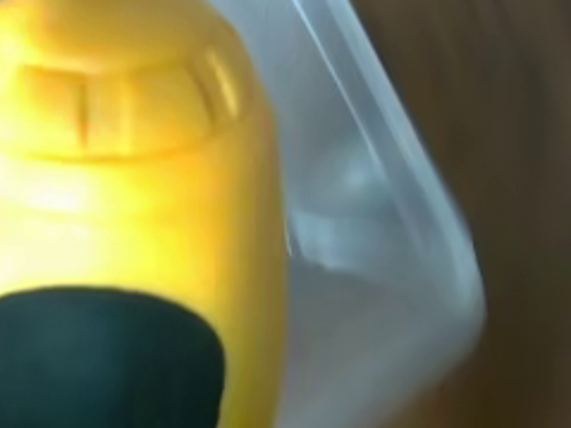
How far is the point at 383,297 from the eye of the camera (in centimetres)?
33.9

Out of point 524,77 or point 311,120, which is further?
point 524,77

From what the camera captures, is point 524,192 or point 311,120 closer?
point 311,120

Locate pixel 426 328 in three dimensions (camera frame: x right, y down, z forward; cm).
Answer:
(5.6, 4.8, 34.8)

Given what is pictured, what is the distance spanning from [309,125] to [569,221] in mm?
127

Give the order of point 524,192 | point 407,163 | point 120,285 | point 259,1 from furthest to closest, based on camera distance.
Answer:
point 524,192
point 407,163
point 259,1
point 120,285

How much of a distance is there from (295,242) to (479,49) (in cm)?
11.2

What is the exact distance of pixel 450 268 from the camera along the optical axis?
0.350 meters

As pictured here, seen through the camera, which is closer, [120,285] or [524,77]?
[120,285]

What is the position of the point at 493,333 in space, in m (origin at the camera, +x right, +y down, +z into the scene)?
(0.085, 0.051, 0.361)

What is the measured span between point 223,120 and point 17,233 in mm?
19

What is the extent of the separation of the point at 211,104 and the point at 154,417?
0.085 feet

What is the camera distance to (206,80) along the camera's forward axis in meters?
0.064

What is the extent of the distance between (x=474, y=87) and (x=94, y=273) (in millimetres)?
308

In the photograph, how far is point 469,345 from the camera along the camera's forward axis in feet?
1.171

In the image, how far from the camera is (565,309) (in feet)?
1.228

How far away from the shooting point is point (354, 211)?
13.01 inches

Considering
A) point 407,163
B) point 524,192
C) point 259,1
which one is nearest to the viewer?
point 259,1

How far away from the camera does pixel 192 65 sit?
0.209ft

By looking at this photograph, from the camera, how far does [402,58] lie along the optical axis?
0.333 meters

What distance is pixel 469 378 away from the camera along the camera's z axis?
0.359 metres

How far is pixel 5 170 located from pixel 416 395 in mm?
311

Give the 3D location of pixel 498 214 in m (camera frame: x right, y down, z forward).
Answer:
(0.086, 0.000, 0.357)
